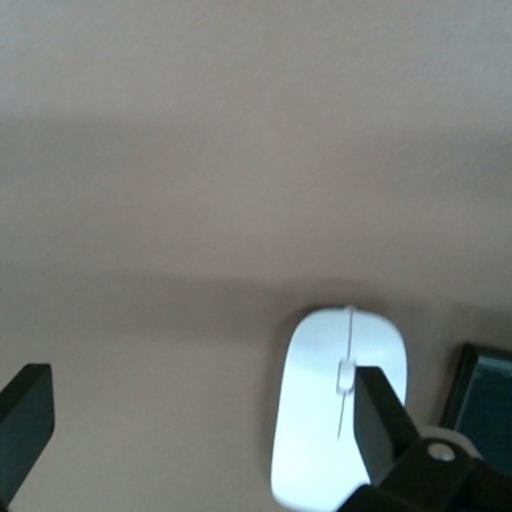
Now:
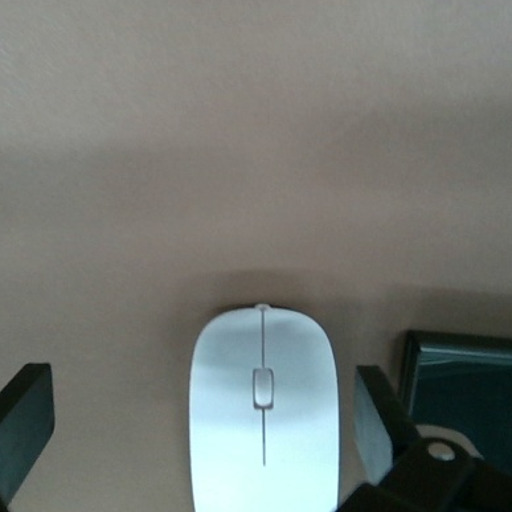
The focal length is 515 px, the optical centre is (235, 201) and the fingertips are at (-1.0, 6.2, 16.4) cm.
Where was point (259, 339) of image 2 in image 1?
[347, 335]
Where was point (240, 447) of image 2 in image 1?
[321, 424]
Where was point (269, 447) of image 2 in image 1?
[345, 427]
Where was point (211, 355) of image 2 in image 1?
[306, 343]
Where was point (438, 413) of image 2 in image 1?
[484, 420]
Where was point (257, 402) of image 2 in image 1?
[339, 388]
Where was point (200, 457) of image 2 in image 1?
[286, 427]
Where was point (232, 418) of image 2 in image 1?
[318, 399]
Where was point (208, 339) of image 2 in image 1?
[304, 329]
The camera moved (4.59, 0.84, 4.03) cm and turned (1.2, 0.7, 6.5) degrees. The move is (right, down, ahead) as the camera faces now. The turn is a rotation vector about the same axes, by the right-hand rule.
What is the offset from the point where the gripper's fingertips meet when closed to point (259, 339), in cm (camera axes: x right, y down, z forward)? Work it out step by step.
Match in image 1: (347, 335)
Lens distortion: small
Without the rotation = (347, 335) rotated by (-1.2, -0.7, -6.5) degrees = (356, 333)
Parallax in x = 356 − 259 = 97 px
Pixels from centre = 356 − 235 = 121 px
Depth = (focal length × move right − pixels from centre × move ahead) ÷ parallax = (515 × 4.59 − 121 × 4.03) ÷ 97 = (2363.85 − 487.63) ÷ 97 = 1876.22 ÷ 97 = 19.3 cm
Right of the camera = (x − centre x) × depth ÷ focal length = (259 − 235) × 19.3 ÷ 515 = 0.9 cm
Down from the camera = (y − centre y) × depth ÷ focal length = (339 − 201) × 19.3 ÷ 515 = 5.2 cm
Offset = (right, down, depth) − fingertips = (0.9, 5.2, 19.3) − (-1.0, 6.2, 16.4) = (1.9, -1.0, 2.9) cm
Between the fingers? no
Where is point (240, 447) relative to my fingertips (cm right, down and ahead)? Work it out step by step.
Match in image 1: (321, 424)
Lens distortion: small
Without the rotation = (321, 424) rotated by (-1.2, -0.7, -6.5) degrees = (341, 425)
Parallax in x = 341 − 240 = 101 px
Pixels from centre = 341 − 235 = 106 px
Depth = (focal length × move right − pixels from centre × move ahead) ÷ parallax = (515 × 4.59 − 106 × 4.03) ÷ 101 = (2363.85 − 427.18) ÷ 101 = 1936.67 ÷ 101 = 19.2 cm
Right of the camera = (x − centre x) × depth ÷ focal length = (240 − 235) × 19.2 ÷ 515 = 0.2 cm
Down from the camera = (y − centre y) × depth ÷ focal length = (447 − 201) × 19.2 ÷ 515 = 9.2 cm
Offset = (right, down, depth) − fingertips = (0.2, 9.2, 19.2) − (-1.0, 6.2, 16.4) = (1.2, 3.0, 2.8) cm
Between the fingers? no
